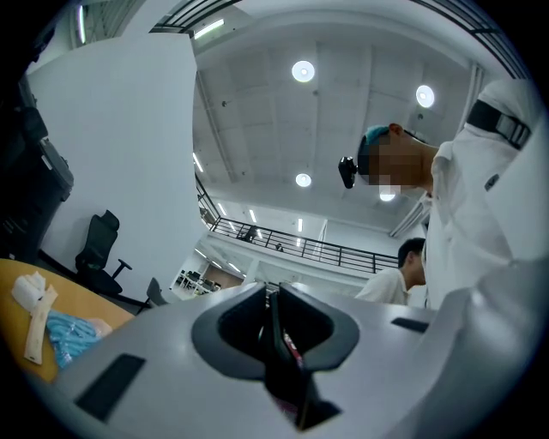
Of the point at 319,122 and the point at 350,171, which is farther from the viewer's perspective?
the point at 319,122

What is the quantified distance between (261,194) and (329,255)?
3.905 meters

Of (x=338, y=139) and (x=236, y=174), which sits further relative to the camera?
(x=236, y=174)

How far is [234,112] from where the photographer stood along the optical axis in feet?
12.980

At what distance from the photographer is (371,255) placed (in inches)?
148.41

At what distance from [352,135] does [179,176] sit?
16.474 feet

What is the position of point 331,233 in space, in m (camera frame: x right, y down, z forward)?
(2.265, 0.581, 4.669)

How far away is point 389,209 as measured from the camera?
14.293ft

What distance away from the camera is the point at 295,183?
552.0 cm

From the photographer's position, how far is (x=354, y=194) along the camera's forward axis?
4.663 m

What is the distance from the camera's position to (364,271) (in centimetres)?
334.7

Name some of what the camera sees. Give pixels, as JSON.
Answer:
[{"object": "calculator", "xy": [291, 364]}]

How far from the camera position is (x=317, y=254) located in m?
4.278

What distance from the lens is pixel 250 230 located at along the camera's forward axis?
204.01 inches

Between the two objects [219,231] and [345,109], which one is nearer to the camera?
[345,109]

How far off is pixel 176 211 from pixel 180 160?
0.938 meters

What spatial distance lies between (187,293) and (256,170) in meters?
7.103

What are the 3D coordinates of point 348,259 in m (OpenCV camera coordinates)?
(2.568, 1.378, 3.876)
